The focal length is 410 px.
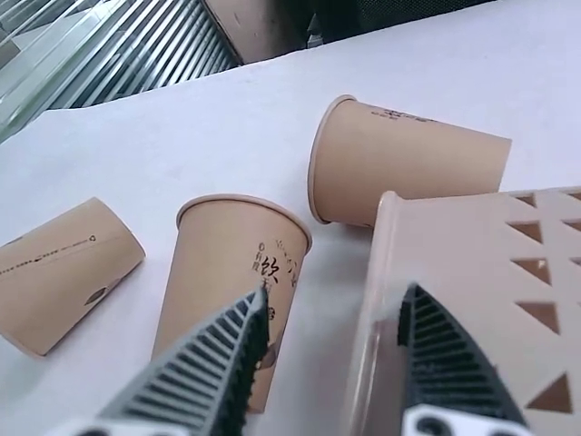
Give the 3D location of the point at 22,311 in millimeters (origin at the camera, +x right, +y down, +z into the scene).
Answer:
(-153, 52, 233)

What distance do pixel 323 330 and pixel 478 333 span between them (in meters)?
0.122

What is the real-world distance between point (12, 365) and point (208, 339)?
0.869 ft

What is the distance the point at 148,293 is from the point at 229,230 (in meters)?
0.136

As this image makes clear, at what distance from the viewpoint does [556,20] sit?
341 millimetres

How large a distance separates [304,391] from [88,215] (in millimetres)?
175

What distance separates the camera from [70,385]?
0.257 metres

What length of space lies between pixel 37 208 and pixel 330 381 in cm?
37.9

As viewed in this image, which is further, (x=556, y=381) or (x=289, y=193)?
(x=289, y=193)

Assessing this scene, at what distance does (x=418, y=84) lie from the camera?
0.355 meters

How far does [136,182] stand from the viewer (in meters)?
0.402

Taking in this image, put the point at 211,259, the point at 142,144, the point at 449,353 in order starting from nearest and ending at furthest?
the point at 449,353 → the point at 211,259 → the point at 142,144

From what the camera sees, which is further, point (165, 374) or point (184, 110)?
point (184, 110)

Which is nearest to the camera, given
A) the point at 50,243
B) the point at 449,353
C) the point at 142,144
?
the point at 449,353

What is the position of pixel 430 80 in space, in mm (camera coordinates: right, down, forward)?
(120, -120, 353)

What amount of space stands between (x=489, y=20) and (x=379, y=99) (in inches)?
5.26

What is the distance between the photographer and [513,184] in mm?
253

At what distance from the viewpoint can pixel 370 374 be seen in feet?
0.363

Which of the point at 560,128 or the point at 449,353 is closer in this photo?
the point at 449,353

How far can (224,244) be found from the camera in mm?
180

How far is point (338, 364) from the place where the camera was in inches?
8.38

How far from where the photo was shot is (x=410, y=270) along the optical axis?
0.128 m

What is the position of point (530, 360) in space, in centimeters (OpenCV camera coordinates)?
(5.9, 3.4, 10.1)
